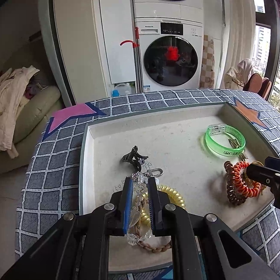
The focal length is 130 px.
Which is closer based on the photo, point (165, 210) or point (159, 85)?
point (165, 210)

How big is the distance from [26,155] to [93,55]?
0.821m

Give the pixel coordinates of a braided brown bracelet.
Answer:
(156, 245)

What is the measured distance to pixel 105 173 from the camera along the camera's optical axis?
17.9cm

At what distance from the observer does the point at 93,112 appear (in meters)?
0.304

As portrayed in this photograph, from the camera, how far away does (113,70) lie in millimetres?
1077

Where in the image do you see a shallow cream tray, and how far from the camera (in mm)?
(104, 138), 229 mm

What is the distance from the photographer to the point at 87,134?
0.654 ft

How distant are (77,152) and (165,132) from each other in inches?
6.28

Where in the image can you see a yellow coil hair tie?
[171, 193]

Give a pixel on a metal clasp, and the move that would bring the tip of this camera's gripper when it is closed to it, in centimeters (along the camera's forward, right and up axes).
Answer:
(155, 171), offset (4.6, 2.0, -0.1)

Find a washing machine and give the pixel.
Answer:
[169,56]

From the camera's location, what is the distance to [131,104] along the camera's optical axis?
1.026ft

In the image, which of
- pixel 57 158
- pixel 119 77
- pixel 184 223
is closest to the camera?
pixel 184 223

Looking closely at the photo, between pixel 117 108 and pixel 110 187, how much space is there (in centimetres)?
19.6

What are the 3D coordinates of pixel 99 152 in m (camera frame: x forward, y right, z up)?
(0.207, -0.066, -0.020)

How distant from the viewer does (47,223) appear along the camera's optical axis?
0.126 m

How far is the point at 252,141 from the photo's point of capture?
0.609 ft

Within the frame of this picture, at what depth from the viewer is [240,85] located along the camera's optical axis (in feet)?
2.432

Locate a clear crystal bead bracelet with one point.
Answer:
[138, 189]

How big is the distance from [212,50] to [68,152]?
1.464 meters

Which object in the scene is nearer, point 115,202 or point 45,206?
point 115,202

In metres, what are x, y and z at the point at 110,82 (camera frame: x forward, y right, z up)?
(1.146, -0.270, 0.540)
